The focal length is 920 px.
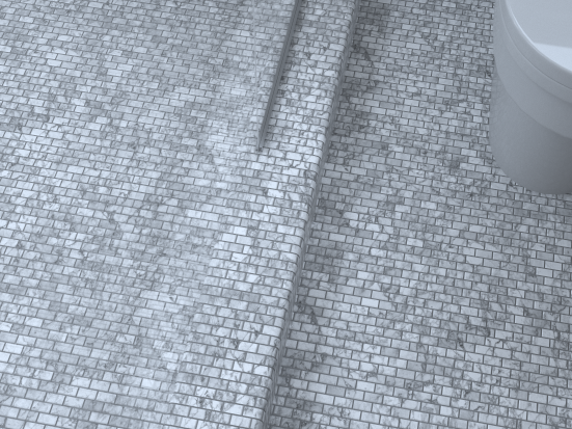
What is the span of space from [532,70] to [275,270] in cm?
52

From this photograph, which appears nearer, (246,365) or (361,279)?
(246,365)

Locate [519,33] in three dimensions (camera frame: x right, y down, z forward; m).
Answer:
(0.34, -0.27, 1.35)

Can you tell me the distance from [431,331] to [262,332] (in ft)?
1.03

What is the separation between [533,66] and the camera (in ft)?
4.45

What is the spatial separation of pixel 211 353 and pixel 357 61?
0.78 meters

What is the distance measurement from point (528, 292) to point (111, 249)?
0.78 m

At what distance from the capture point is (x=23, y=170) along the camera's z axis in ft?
6.51

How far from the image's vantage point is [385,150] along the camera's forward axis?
1.81 meters

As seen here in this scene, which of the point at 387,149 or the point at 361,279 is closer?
the point at 361,279

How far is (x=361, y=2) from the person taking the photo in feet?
6.69

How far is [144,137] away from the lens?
188 cm

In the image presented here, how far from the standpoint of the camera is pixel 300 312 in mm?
1609

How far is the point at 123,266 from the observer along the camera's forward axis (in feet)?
5.74

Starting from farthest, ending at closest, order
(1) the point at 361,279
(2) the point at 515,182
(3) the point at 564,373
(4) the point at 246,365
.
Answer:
1. (2) the point at 515,182
2. (1) the point at 361,279
3. (3) the point at 564,373
4. (4) the point at 246,365

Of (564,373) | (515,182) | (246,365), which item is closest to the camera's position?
(246,365)

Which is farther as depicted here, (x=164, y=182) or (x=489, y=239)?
(x=164, y=182)

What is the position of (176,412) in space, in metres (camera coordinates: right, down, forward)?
(-0.21, 0.39, 1.80)

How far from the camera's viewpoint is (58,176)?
192 centimetres

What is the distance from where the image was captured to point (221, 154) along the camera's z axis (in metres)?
2.04

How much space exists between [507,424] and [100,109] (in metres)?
1.05

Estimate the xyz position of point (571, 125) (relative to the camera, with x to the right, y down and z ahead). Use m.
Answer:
(0.43, -0.14, 1.40)

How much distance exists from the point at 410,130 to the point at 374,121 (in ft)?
0.25
